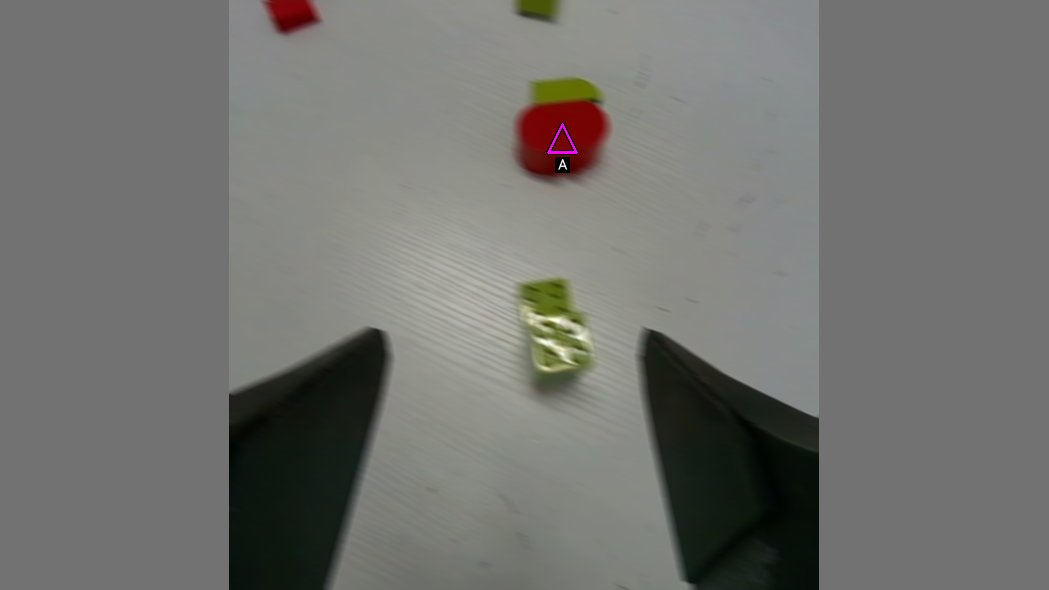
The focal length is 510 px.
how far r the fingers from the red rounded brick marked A 0.235 metres.
